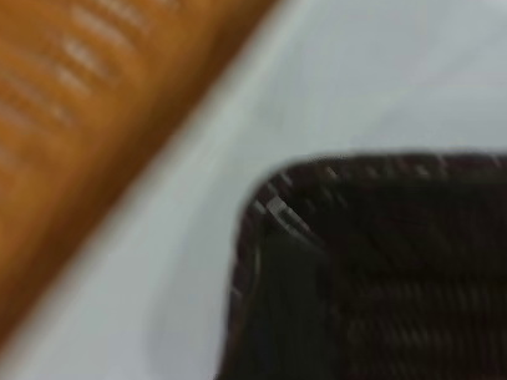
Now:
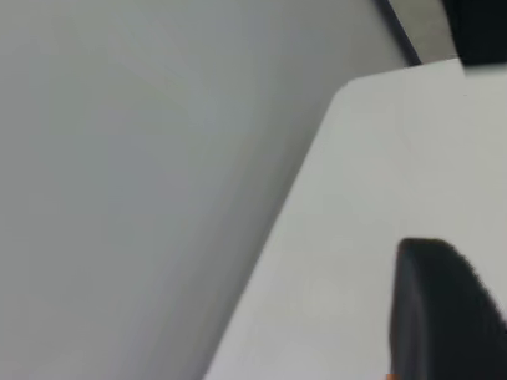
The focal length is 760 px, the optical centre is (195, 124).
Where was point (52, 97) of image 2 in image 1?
out of view
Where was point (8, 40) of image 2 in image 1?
out of view
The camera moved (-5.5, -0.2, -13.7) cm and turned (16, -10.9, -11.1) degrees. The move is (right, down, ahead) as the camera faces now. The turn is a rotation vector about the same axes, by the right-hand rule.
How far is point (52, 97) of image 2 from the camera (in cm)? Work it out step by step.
In image 1: out of view, so can't triangulate
Depth by eye ≈ 74.7 cm
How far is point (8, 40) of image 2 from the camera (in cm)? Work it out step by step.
In image 1: out of view, so can't triangulate
Depth by eye ≈ 71.6 cm
